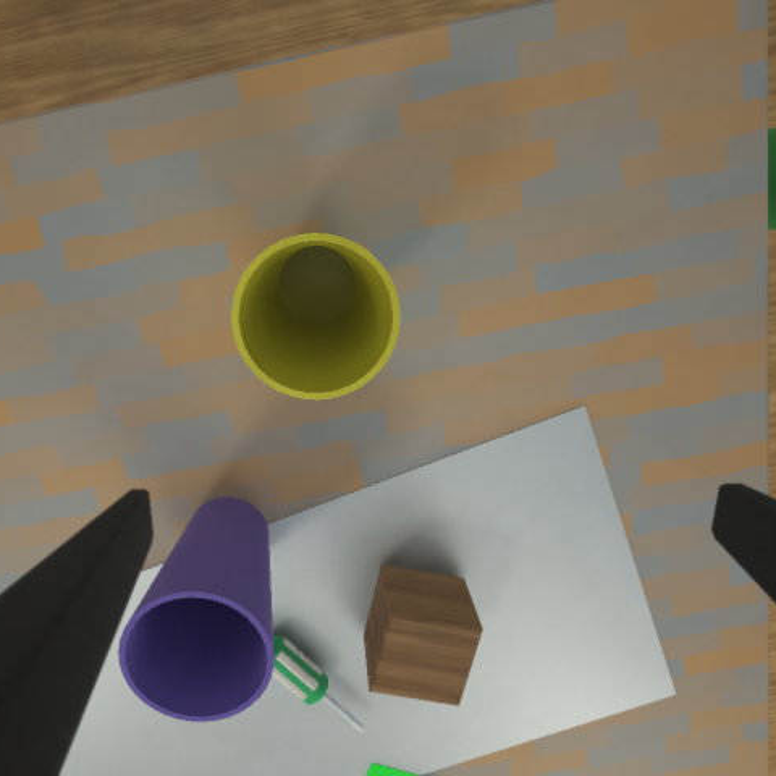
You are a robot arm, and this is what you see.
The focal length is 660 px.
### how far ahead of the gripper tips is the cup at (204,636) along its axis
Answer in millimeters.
190 millimeters.

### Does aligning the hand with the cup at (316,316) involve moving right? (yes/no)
No.

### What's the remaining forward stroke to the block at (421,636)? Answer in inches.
7.9 inches.

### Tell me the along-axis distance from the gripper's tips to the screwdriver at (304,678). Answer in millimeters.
231 millimeters.

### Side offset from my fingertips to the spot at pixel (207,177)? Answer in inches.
3.2 inches to the left.

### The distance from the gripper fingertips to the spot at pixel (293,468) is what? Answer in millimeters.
281 millimeters.

